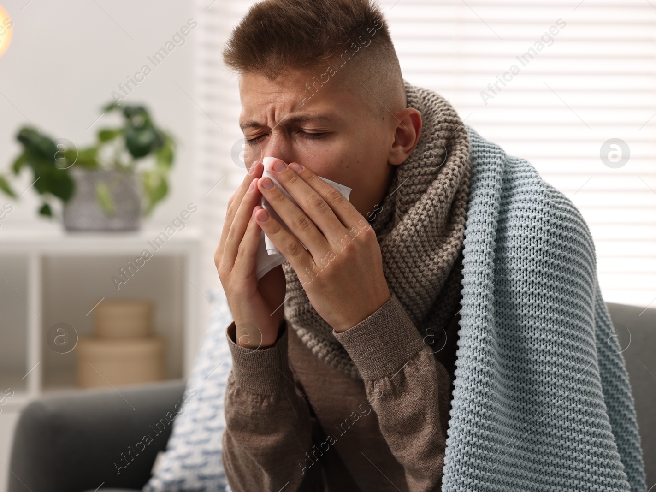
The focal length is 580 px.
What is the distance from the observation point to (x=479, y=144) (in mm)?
1026

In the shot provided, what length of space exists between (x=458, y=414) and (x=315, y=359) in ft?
1.18

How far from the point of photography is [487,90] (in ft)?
6.90

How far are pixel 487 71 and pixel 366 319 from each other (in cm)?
155

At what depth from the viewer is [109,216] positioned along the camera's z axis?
203 cm

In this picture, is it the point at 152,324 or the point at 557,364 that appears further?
the point at 152,324

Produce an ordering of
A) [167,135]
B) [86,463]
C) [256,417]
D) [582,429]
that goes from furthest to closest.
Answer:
[167,135] → [86,463] → [256,417] → [582,429]

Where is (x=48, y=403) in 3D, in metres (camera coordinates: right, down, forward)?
(-0.63, 0.36, 1.32)

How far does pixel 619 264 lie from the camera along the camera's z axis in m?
2.09

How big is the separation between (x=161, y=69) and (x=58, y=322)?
106 cm

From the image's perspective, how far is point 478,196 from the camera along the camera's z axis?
933 mm

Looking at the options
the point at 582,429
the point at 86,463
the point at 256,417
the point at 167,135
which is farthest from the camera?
the point at 167,135

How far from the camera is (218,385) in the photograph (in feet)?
4.54

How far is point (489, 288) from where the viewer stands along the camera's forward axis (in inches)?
33.6

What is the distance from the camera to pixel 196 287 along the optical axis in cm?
202

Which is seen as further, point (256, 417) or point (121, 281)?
point (121, 281)

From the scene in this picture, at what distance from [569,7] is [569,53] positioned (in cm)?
16

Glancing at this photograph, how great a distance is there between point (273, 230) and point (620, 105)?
1753 millimetres

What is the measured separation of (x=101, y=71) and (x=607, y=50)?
6.22 feet

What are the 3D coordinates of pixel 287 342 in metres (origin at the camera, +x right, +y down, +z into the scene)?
(-0.07, 0.18, 1.07)

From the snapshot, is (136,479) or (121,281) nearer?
(136,479)

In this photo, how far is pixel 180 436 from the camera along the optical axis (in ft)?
4.39

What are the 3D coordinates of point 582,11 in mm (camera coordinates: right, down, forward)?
(922, -850, 2087)
